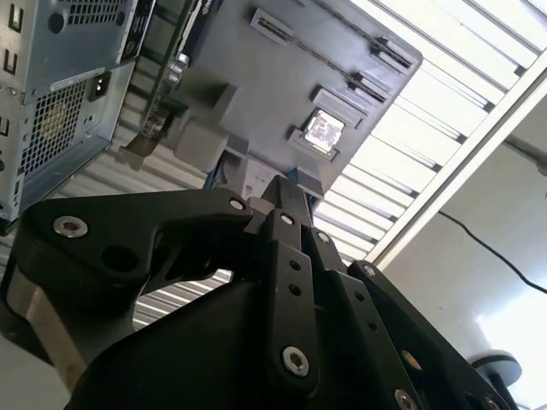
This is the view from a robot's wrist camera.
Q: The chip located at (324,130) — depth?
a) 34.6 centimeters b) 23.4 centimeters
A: a)
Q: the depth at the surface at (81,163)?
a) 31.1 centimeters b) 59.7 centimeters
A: a)
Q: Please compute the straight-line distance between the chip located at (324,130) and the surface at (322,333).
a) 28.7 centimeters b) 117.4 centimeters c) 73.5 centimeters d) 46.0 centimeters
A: a)
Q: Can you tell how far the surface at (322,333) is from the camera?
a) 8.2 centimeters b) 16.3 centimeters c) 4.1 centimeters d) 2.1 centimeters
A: a)
